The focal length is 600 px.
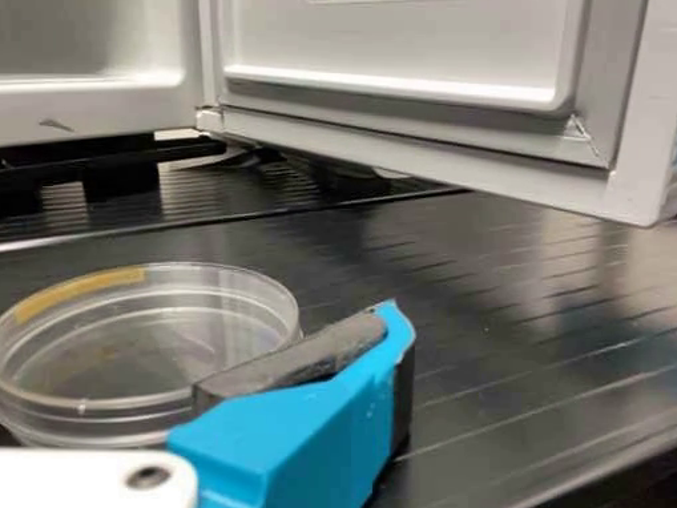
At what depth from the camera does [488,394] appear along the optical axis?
0.193 m

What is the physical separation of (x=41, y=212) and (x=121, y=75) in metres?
0.164

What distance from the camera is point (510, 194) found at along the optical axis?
27.4cm

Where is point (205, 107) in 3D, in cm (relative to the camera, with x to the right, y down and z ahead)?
(-10.6, -11.7, 48.2)

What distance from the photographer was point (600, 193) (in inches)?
9.50

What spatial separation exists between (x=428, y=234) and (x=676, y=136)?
153 mm

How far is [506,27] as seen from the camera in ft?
0.843

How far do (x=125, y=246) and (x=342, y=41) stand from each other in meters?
0.165

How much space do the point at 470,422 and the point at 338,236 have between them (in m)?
0.182

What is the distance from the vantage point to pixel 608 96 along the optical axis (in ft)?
0.753

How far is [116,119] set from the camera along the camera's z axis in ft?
1.398

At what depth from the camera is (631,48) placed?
0.721ft

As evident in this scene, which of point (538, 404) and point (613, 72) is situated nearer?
point (538, 404)

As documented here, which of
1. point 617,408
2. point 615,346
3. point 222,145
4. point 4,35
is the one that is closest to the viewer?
point 617,408

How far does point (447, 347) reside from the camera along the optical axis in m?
0.222

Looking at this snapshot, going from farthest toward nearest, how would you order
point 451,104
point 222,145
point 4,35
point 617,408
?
1. point 4,35
2. point 222,145
3. point 451,104
4. point 617,408

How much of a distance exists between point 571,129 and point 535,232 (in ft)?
0.404

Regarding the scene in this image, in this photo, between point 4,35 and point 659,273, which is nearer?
point 659,273

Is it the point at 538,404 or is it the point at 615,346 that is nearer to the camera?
the point at 538,404

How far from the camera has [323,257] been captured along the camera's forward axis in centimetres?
31.2

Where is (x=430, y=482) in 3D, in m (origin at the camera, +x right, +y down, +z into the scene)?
(0.024, 0.059, 0.154)

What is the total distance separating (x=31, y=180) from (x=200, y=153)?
13.5 centimetres

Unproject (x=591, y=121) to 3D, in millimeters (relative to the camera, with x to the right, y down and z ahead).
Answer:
(100, -52, 236)
